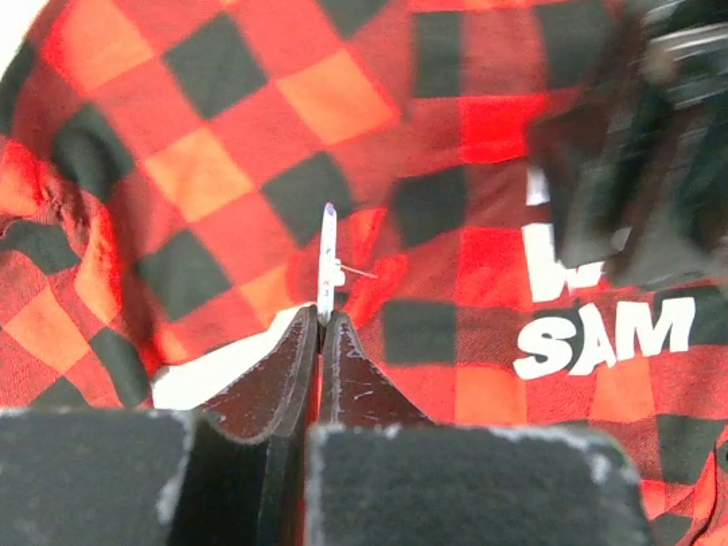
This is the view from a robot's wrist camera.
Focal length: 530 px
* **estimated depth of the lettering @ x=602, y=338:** 28 cm
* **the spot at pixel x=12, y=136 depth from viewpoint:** 24 cm
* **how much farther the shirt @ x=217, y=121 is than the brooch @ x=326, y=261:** 9 cm
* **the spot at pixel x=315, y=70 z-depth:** 24 cm
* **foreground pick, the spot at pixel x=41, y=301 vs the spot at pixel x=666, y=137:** the spot at pixel x=666, y=137
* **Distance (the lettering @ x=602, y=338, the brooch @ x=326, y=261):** 19 cm
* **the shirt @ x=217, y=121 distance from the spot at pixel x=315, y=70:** 5 cm
